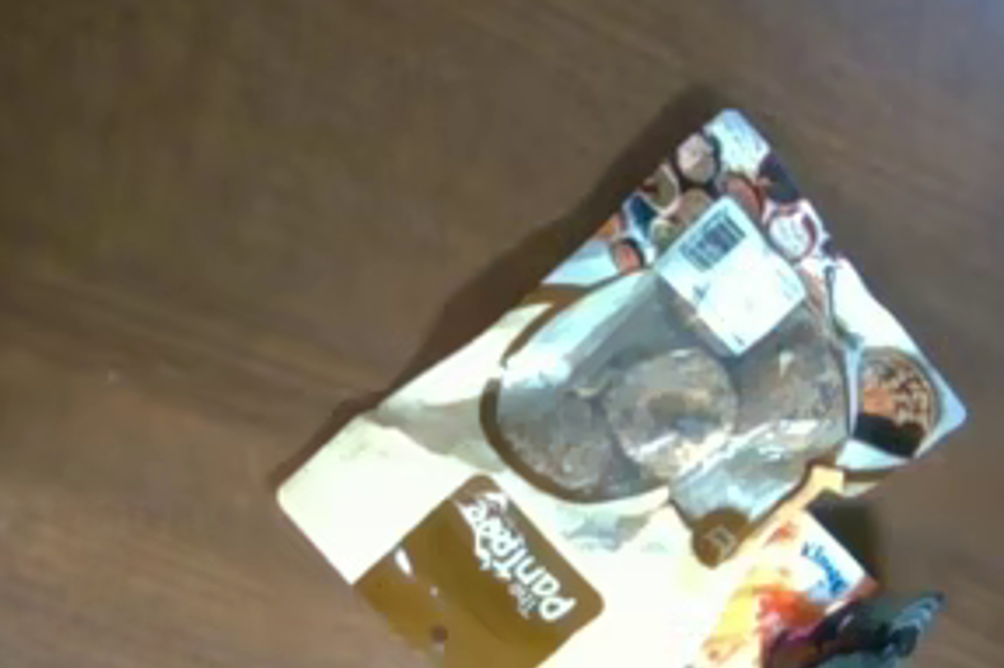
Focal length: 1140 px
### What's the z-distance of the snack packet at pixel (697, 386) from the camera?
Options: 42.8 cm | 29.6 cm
42.8 cm

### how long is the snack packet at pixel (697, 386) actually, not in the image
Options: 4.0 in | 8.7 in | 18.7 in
8.7 in

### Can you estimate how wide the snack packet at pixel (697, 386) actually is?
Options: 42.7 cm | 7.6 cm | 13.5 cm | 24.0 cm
13.5 cm

